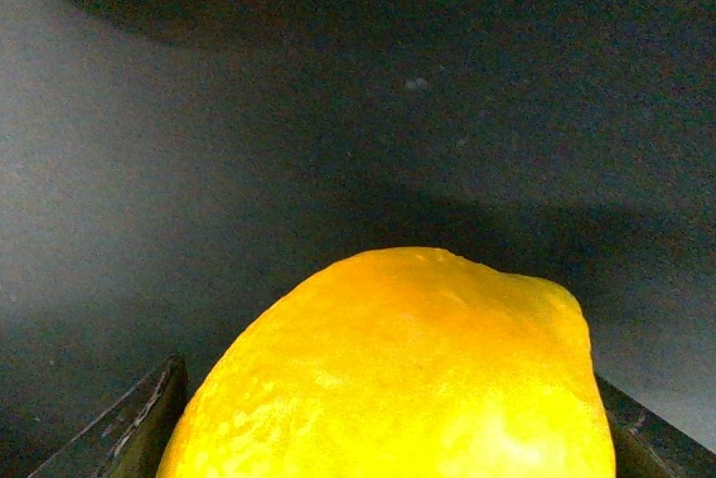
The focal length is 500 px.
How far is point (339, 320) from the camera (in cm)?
6.7
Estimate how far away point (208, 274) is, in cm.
12.2
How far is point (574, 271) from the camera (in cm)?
10.8
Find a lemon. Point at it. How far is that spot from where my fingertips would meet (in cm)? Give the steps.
Where the fingertips would meet: pixel (360, 375), depth: about 10.0 cm
Lemon: pixel (385, 421), depth: about 6.0 cm
Forward = object depth - fingertip depth = 6.0 - 10.0 = -4.0 cm
Right of the fingertips: about 0.0 cm
Down from the fingertips: about -0.3 cm
Total distance = sqrt(forward^2 + right^2 + down^2) = sqrt((-4.0)^2 + 0.0^2 + (-0.3)^2) = 4.0 cm
